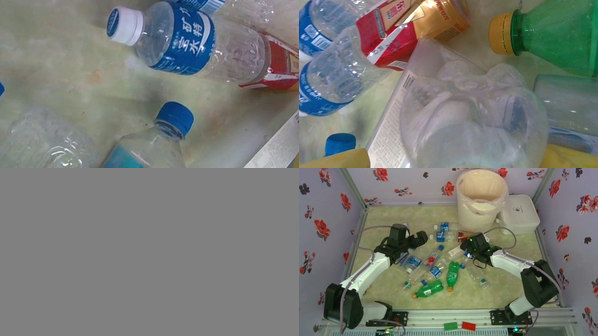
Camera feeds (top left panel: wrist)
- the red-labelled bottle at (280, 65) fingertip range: 26.5 centimeters
